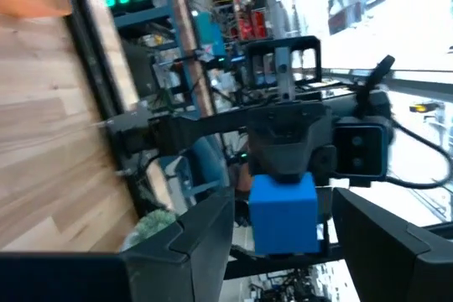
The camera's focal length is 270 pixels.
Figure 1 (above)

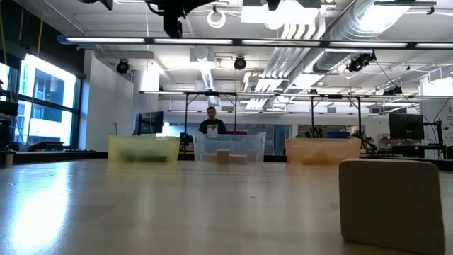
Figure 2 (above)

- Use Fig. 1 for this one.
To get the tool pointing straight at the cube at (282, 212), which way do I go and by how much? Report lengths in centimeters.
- 0.2 cm left, 1.1 cm down.
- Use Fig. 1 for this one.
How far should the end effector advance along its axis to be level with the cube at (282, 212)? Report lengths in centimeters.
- 0.9 cm.
